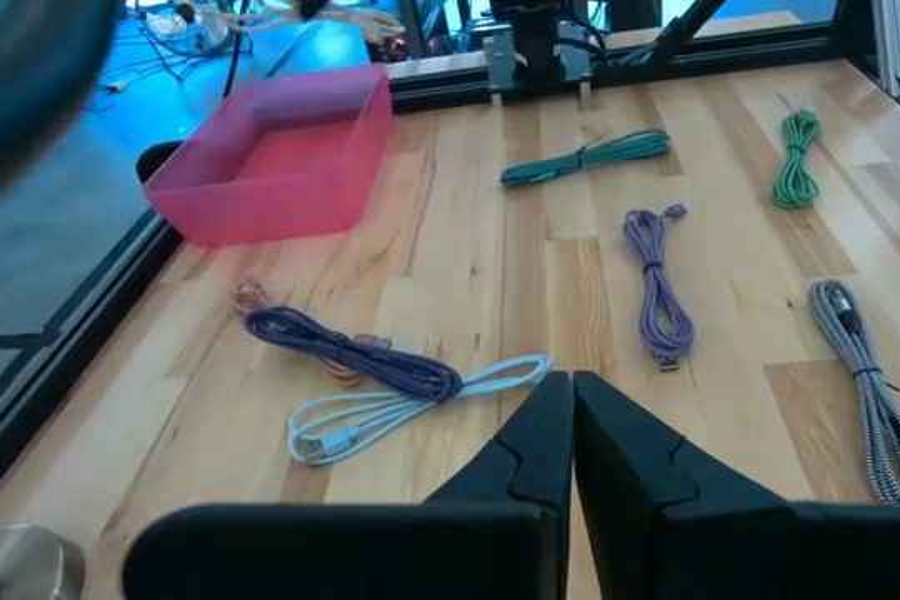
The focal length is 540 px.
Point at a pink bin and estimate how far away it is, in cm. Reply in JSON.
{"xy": [265, 180], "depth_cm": 45.3}
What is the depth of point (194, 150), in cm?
55.2
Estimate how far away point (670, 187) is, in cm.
48.7
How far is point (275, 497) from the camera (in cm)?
31.4
